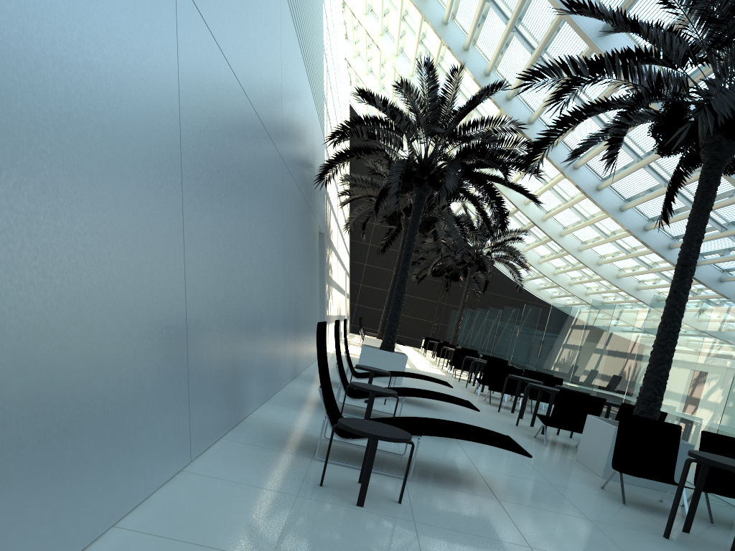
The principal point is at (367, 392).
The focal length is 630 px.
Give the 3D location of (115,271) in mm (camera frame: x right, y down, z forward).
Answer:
(-1264, -605, 3143)

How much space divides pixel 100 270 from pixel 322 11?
16290 millimetres

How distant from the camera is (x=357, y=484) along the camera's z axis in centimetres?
489

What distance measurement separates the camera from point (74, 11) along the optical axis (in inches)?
106

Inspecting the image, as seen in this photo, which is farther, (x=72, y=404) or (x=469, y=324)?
(x=469, y=324)

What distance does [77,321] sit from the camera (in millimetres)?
2730

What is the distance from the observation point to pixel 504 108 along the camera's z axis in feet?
61.5

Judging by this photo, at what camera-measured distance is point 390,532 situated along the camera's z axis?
3957mm

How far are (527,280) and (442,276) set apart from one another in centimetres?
549

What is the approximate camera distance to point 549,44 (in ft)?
50.6

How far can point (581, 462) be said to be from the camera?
8393mm

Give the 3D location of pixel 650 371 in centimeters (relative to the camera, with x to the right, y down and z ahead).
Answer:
(363, -26, 803)

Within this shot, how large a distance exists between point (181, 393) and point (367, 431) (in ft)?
4.26

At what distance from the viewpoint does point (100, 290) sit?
9.71 feet

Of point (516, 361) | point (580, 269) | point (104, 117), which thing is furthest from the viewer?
point (580, 269)

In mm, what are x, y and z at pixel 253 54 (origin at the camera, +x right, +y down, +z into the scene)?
(-1236, -3663, 6798)

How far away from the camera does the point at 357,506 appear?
4325mm

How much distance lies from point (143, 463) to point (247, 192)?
3863 mm

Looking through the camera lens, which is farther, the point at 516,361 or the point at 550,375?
the point at 516,361

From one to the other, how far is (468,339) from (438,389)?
642 inches

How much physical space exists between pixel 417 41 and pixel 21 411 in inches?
893

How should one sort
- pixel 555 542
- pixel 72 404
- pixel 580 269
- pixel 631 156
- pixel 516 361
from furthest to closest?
pixel 580 269, pixel 516 361, pixel 631 156, pixel 555 542, pixel 72 404

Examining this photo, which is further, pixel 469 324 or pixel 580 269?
pixel 469 324
